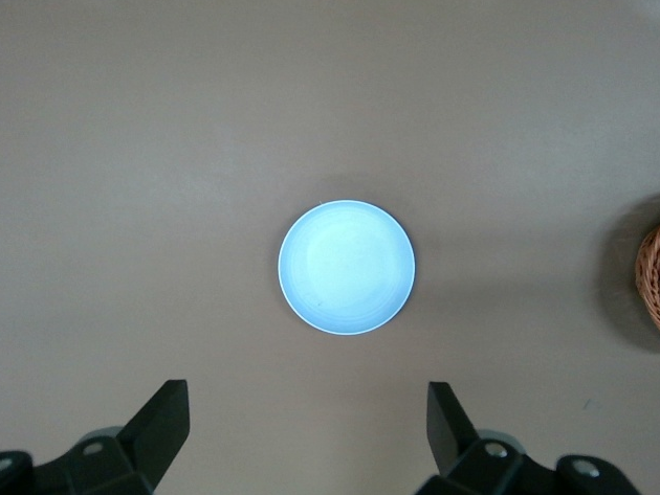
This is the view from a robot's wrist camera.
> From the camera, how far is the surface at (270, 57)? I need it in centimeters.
roughly 59.2 cm
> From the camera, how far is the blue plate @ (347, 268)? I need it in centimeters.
roughly 60.8 cm
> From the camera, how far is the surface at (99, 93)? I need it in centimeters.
roughly 60.4 cm
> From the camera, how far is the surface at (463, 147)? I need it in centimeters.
roughly 59.5 cm
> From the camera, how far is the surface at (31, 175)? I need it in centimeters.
roughly 61.8 cm
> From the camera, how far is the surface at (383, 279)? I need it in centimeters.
roughly 60.5 cm
